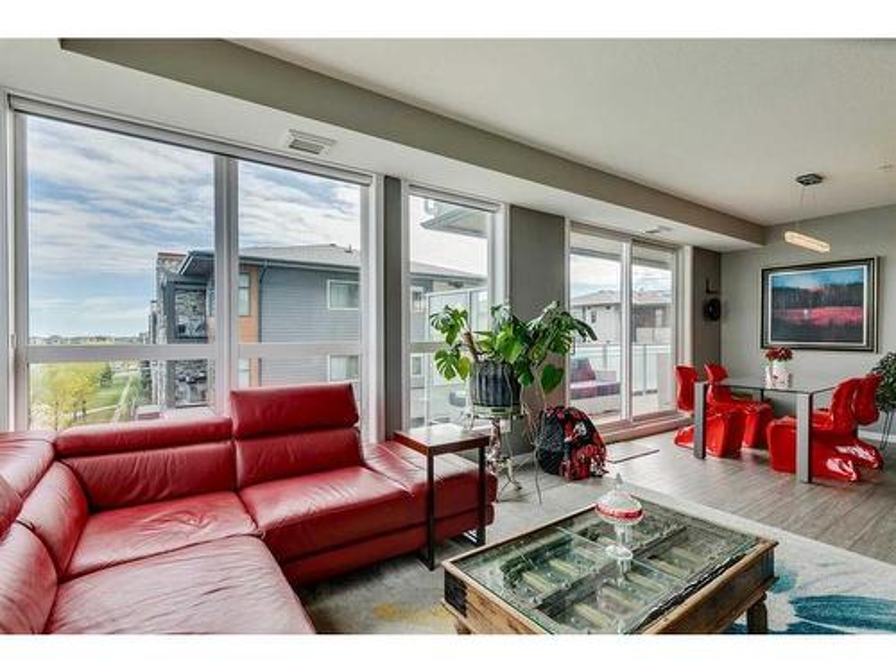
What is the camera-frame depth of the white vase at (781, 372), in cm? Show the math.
Opposite edges: (781, 360), (781, 387)
Actual size across the line of sight ~ 24.4 cm
Size in the image = 387 - 360 = 27 px
Focal length ~ 440 px
Distance from the camera = focal length * actual size / size in the image = 440 * 24.4 / 27 = 397.6 cm
